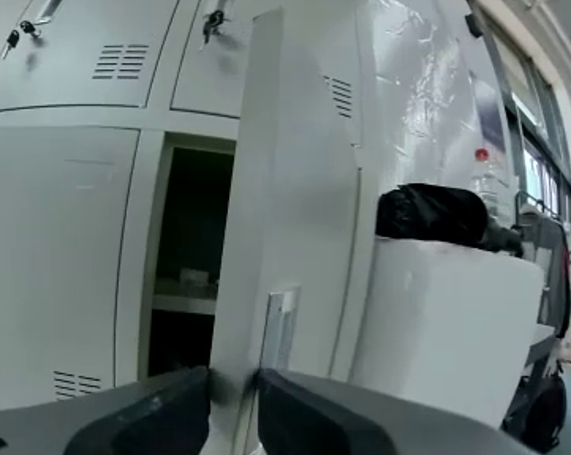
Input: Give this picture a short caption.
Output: A gripper at an open grey locker door.
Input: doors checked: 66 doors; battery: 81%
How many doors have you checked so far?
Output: 66 doors
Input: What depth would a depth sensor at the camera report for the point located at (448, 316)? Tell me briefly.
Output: That's 338 mm.
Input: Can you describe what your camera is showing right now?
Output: My gripper is at the edge of an open door on a bank of light grey metal lockers, with a white block-shaped object holding a black item to the right and windows beyond it.
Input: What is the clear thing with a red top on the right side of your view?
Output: It looks like a clear plastic bottle with a red cap.
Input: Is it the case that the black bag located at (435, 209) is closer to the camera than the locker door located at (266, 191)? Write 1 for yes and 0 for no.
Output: 0
